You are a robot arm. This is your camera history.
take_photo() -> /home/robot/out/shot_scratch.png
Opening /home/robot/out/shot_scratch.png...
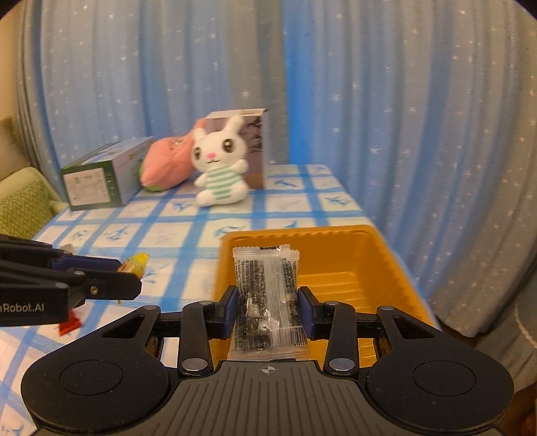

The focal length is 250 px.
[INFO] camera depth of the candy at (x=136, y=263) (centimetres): 15.9
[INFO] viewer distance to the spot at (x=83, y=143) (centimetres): 94.0
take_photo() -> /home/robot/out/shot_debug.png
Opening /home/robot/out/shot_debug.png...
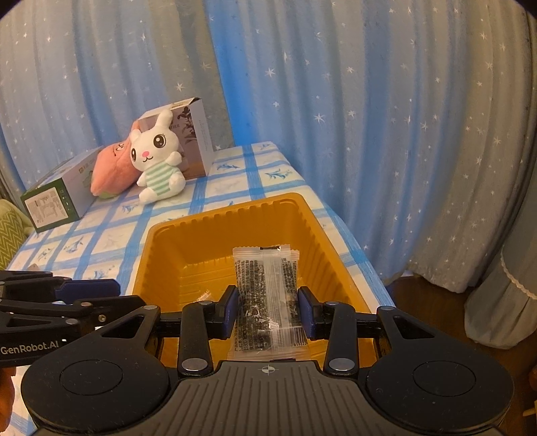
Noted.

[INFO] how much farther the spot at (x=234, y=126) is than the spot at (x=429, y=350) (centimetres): 67.7
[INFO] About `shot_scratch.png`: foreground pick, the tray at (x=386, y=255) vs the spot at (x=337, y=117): tray at (x=386, y=255)
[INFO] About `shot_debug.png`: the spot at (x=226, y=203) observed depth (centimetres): 46.2
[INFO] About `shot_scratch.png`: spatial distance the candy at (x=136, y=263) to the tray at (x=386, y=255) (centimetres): 27.2
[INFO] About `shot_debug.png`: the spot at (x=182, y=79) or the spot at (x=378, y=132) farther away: spot at (x=378, y=132)
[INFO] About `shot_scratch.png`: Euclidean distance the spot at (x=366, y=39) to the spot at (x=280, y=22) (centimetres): 24.6
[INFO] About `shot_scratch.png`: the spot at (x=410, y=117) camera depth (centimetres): 56.8
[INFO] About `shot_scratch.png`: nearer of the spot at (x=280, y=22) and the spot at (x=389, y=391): spot at (x=389, y=391)
